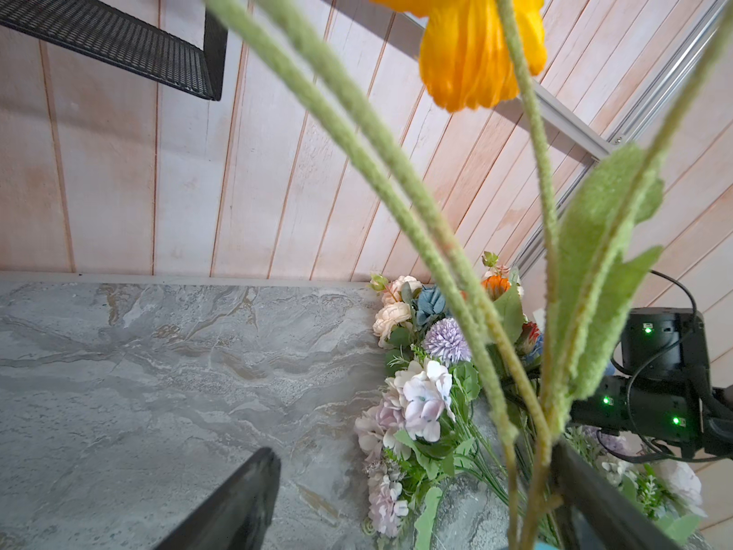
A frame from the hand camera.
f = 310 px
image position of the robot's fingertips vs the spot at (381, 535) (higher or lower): higher
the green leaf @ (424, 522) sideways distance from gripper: right: 0.6 inches
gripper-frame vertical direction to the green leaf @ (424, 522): down
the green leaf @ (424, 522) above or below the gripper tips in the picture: below
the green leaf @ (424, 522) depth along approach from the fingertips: 3.9 inches
